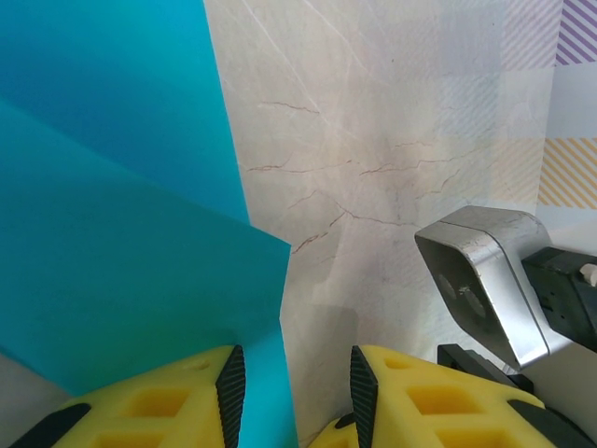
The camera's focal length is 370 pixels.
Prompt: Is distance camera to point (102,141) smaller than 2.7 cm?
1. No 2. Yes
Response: 1. No

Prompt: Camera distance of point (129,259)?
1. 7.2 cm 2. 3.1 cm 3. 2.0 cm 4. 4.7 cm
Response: 1. 7.2 cm

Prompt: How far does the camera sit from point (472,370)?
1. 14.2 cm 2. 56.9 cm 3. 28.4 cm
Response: 1. 14.2 cm

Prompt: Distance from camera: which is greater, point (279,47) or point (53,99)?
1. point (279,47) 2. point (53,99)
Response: 1. point (279,47)

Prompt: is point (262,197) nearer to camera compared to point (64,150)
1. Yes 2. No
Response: 2. No

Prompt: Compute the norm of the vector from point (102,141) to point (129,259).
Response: 2.3 cm

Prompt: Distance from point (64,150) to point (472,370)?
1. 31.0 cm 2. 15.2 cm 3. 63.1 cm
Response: 2. 15.2 cm

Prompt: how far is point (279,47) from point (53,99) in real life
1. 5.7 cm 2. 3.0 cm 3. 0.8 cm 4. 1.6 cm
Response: 1. 5.7 cm

